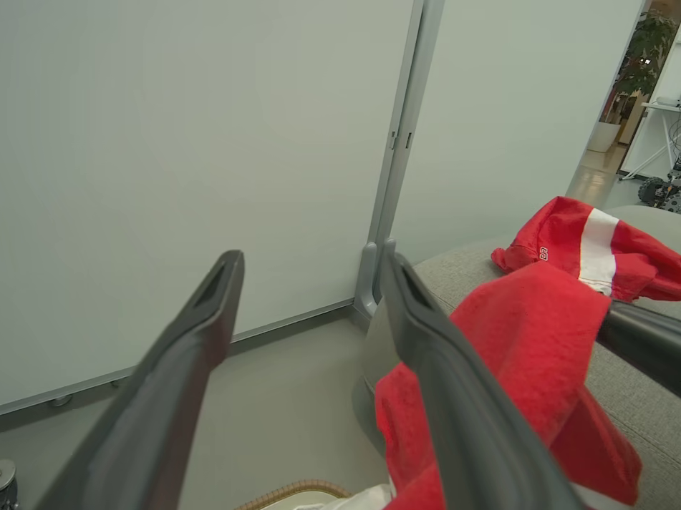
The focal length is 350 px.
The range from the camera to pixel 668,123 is 312.9 cm.
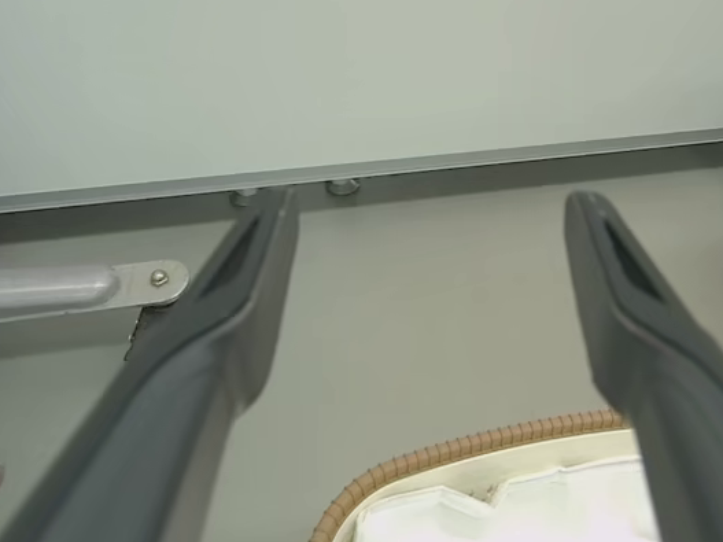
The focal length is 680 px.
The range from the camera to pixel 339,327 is 64.1 cm.
